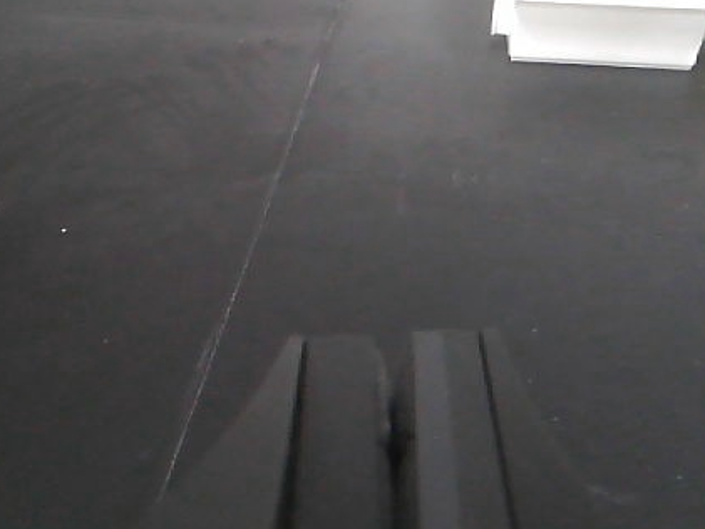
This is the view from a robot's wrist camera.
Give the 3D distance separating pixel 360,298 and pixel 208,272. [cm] The straight-line distance between pixel 360,298 and pixel 208,272 is 7.2 cm.
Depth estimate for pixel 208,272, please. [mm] Pixel 208,272 appears at a camera distance of 386 mm.
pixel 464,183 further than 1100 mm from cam No.
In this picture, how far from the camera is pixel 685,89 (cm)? The distance between the lens and pixel 685,89 is 54.3 cm.
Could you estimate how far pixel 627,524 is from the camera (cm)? The camera is separated from pixel 627,524 by 28.1 cm.
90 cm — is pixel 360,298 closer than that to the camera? Yes.
